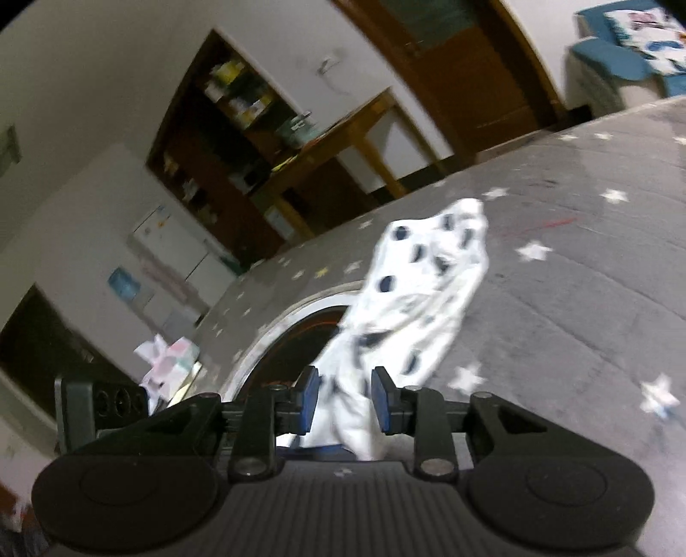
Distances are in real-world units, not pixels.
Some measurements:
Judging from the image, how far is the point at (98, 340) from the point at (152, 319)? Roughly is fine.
694mm
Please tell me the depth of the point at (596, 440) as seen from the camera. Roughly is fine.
103mm
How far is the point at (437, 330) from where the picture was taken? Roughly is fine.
215mm
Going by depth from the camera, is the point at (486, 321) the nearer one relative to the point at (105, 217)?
yes
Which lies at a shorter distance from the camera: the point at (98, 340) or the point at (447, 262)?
the point at (447, 262)
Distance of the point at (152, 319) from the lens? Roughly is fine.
3074mm
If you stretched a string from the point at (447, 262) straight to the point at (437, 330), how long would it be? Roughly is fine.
66mm
